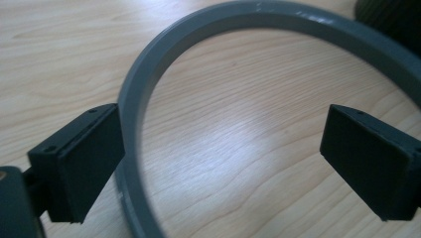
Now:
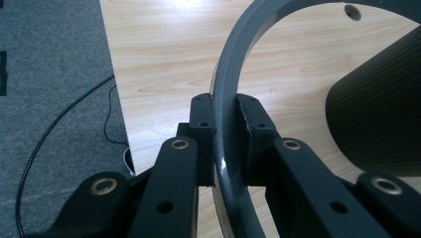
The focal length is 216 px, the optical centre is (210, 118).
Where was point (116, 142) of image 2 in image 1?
hidden
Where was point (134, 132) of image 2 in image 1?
out of view
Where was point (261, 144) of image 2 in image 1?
on the gripper
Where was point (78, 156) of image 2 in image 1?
hidden
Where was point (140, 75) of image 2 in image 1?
[22, 17]
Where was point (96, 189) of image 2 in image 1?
on the gripper
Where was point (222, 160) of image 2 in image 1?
moved
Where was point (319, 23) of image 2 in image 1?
out of view
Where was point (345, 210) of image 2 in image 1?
on the gripper
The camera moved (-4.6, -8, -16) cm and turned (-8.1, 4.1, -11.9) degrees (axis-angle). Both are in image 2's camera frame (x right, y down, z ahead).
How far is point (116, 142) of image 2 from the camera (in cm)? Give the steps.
Match in image 1: hidden, so can't triangulate
Estimated depth ≈ 86.8 cm
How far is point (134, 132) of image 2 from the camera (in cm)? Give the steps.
Match in image 1: out of view, so can't triangulate
Estimated depth ≈ 28.6 cm
